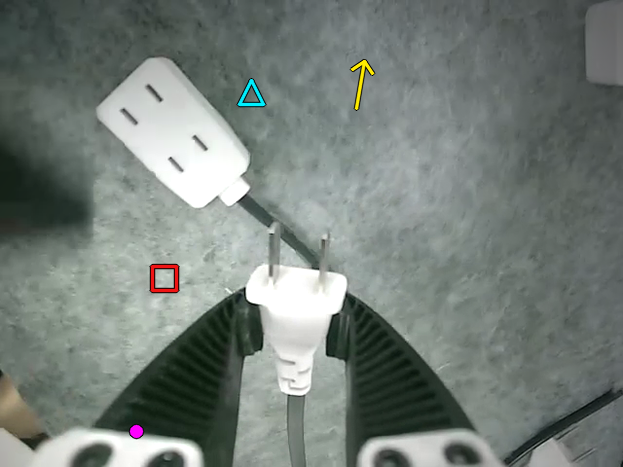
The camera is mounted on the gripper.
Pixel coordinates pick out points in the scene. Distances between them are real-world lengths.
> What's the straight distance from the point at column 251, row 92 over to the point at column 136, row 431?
131 mm
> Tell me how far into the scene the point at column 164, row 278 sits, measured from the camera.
195 mm
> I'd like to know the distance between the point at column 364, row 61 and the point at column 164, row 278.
125 mm
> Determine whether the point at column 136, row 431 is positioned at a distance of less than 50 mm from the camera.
no
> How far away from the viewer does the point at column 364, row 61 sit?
174 mm
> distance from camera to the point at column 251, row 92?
173 mm
